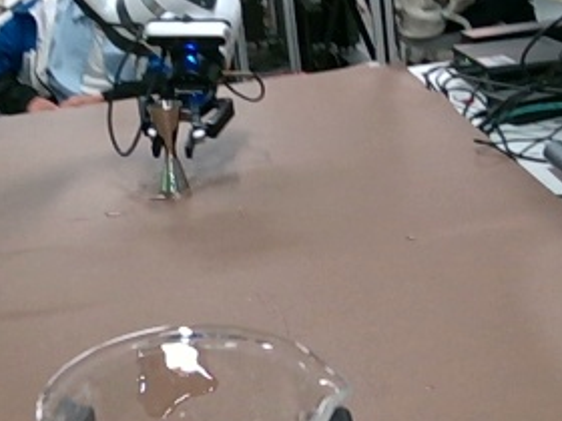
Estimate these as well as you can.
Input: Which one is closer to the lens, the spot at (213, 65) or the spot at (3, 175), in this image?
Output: The spot at (213, 65)
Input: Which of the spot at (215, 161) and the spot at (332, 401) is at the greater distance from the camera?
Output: The spot at (215, 161)
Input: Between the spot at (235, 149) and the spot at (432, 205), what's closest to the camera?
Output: The spot at (432, 205)
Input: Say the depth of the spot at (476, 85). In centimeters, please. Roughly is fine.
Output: About 132 cm
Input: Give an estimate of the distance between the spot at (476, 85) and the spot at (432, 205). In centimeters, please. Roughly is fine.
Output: About 52 cm
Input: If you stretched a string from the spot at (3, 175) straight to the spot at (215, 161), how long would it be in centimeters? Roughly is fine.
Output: About 35 cm
